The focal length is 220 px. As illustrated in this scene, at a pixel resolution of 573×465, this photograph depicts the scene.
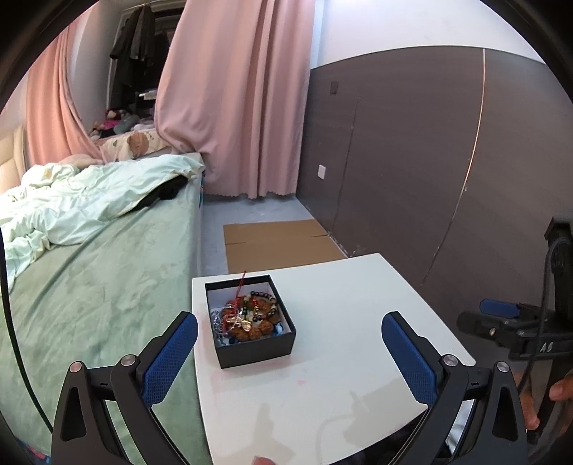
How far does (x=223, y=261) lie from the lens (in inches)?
45.13

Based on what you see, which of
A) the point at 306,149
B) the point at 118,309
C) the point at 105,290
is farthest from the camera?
the point at 306,149

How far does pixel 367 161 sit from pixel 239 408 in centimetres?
111.9

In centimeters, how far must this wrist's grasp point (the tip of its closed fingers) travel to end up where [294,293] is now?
27.5

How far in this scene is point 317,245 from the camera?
135.4 centimetres

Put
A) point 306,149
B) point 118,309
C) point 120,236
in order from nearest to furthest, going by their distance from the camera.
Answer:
1. point 118,309
2. point 120,236
3. point 306,149

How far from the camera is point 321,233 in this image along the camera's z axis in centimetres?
148.4

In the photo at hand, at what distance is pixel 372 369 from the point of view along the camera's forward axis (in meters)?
0.275

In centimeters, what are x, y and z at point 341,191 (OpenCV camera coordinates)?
(32.2, -34.5, 127.3)

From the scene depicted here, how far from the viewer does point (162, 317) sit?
1.026 feet

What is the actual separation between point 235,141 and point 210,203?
55.4cm

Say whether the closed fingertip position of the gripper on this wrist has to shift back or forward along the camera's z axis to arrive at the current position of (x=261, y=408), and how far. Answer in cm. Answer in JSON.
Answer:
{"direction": "forward", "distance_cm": 8.8}

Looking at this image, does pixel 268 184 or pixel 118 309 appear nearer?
pixel 118 309

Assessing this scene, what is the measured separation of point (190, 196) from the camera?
29.98 inches

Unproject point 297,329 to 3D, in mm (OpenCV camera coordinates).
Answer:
(15, 129, 333)

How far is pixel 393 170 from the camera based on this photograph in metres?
0.851

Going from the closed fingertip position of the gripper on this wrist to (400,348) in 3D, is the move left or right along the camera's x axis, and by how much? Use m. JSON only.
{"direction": "right", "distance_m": 0.051}

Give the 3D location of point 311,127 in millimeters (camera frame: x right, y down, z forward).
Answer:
(179, -942, 1529)

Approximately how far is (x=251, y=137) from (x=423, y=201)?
1256 mm

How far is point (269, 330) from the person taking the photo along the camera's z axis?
0.281 m

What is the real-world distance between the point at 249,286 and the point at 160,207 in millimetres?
516

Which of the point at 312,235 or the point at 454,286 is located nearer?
the point at 454,286

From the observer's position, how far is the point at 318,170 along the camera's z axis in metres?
1.521

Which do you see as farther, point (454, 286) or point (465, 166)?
point (454, 286)

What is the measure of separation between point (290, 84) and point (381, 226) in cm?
124.5

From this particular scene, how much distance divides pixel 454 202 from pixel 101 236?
1120mm

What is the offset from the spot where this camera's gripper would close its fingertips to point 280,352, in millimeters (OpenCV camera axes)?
(-10, 109, 150)
